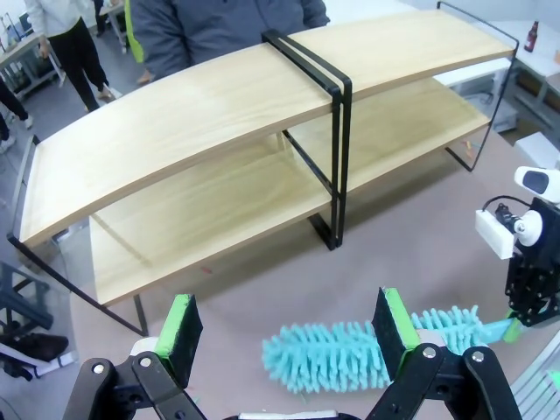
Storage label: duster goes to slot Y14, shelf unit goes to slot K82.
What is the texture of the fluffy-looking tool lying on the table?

Shaggy, with many soft finger-like strands

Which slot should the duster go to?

The duster should go to slot Y14.

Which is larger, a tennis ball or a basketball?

A basketball is larger than a tennis ball.

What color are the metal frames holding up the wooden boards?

The metal frames are black.

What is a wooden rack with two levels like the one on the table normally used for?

Storing or displaying items

What depth would a depth sensor at the camera report for point x=38, y=186? (Unit: inches) Tell me briefly.

Roughly 12.9 inches.

